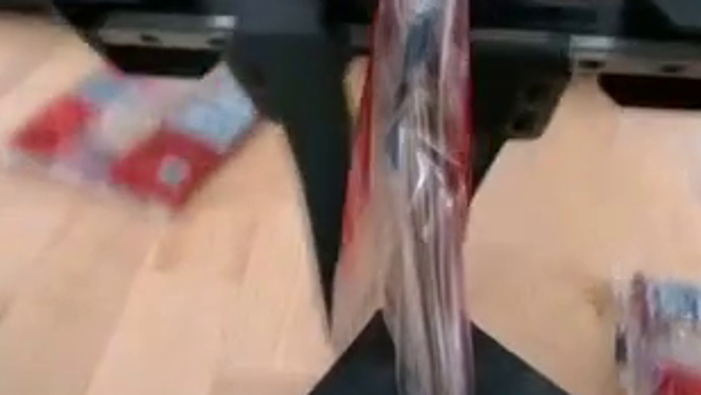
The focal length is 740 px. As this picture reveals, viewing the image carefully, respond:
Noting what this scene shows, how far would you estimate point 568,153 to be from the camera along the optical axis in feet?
1.428

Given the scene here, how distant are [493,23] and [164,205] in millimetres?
236

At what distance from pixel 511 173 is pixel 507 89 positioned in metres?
0.242

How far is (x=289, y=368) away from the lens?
0.295 m

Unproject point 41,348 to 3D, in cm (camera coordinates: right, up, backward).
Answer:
(-12.6, -6.2, -29.6)

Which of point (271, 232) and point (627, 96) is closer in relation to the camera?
point (627, 96)

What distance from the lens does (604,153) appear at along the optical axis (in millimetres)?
438

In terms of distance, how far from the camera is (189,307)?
318 millimetres

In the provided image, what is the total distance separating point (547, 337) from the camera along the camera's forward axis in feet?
1.046

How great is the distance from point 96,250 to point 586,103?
0.319 meters

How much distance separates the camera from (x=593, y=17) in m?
0.178

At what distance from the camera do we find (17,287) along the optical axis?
12.63 inches

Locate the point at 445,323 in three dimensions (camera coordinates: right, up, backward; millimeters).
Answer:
(11, -14, -81)

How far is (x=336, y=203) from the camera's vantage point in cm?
18.9

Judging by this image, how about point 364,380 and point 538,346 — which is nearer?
point 364,380

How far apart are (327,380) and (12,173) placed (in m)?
0.352

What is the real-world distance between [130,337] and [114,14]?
6.31 inches

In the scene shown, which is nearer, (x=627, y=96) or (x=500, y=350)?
(x=500, y=350)

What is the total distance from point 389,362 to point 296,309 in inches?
9.48

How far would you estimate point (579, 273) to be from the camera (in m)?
0.352

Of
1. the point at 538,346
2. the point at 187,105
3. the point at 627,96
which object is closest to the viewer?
the point at 627,96

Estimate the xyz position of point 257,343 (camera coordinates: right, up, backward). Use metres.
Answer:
(-0.039, -0.061, -0.305)

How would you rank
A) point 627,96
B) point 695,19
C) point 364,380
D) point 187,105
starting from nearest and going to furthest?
point 364,380, point 695,19, point 627,96, point 187,105
